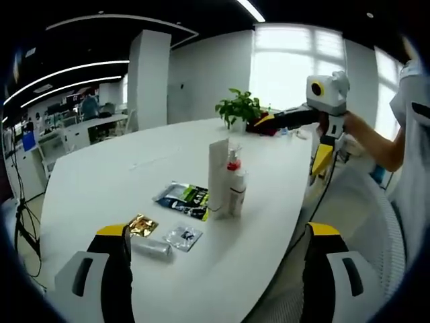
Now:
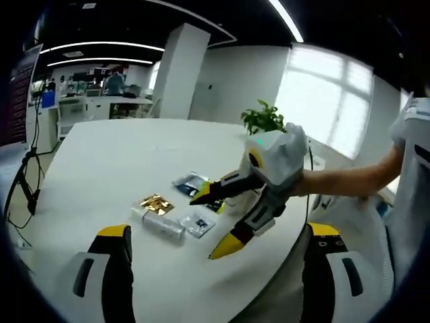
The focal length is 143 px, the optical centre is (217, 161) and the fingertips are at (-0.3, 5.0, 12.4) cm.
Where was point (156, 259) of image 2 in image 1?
[150, 281]
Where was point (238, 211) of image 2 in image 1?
[223, 213]
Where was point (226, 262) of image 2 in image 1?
[220, 270]
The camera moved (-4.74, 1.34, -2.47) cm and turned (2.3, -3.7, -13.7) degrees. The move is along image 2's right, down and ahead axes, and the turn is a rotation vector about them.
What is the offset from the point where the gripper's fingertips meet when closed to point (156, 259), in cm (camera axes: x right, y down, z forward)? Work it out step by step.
Match in image 1: (150, 281)
Lens distortion: too large to triangulate
Depth by eye ≈ 18.6 cm
Right of the camera ≈ -10.5 cm
Down from the camera ≈ 16.8 cm
From the fingertips = (right, down, depth) - fingertips = (-10.5, 16.8, 18.6) - (-0.3, 5.0, 12.4) = (-10.2, 11.8, 6.2) cm
Is that point where the fingertips would close? no
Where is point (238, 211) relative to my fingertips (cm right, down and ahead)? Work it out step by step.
Match in image 1: (223, 213)
Lens distortion: small
Without the rotation = (223, 213) rotated by (-2.3, 3.7, 13.7) degrees = (219, 221)
Shift in x = 219 - 238 = -19 px
Pixels from centre = 219 - 217 = 2 px
Depth = (focal length * move right - pixels from centre * move ahead) / shift = (143 * (-4.74) - 2 * (-2.47)) / (-19) = (-677.82 - (-4.94)) / (-19) = -672.88 / (-19) = 35.4 cm
Right of the camera ≈ 5.3 cm
Down from the camera ≈ 13.0 cm
From the fingertips = (right, down, depth) - fingertips = (5.3, 13.0, 35.4) - (-0.3, 5.0, 12.4) = (5.6, 8.0, 23.0) cm
Is that point where the fingertips would close? no
